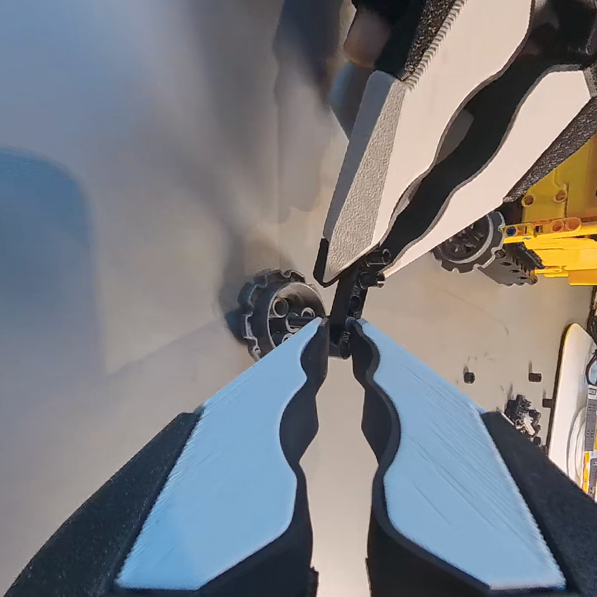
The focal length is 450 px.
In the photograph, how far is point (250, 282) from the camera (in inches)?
6.95

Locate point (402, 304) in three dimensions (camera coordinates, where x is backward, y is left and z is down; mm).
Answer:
(-240, -56, 6)

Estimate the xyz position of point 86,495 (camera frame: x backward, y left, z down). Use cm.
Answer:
(-13.6, 6.3, 6.0)

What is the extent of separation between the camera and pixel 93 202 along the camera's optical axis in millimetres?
146

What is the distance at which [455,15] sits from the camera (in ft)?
0.400

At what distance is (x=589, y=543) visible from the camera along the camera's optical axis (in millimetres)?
60

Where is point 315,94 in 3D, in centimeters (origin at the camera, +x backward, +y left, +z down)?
(-20.8, -0.9, -8.2)

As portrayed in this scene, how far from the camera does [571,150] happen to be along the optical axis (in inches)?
6.29

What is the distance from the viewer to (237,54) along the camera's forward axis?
7.23 inches

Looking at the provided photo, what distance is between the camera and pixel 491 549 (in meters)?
0.060

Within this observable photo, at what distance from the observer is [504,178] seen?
0.510 feet

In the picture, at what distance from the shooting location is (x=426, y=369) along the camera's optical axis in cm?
10.6

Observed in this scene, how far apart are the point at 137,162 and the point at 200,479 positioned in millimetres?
111
